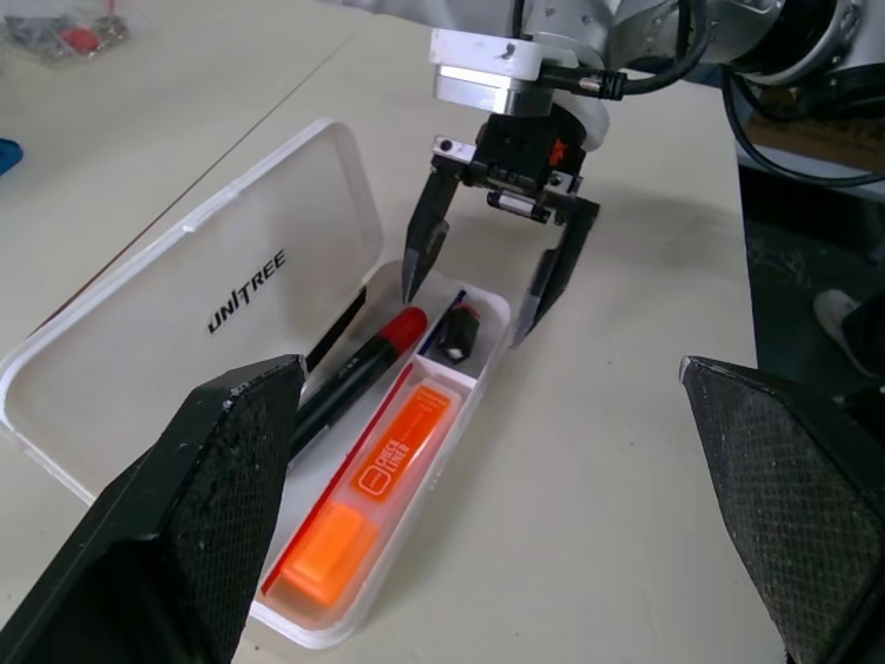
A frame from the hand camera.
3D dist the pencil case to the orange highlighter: 9 centimeters
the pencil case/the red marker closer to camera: the pencil case
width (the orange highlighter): 3 centimeters
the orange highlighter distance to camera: 23 centimeters
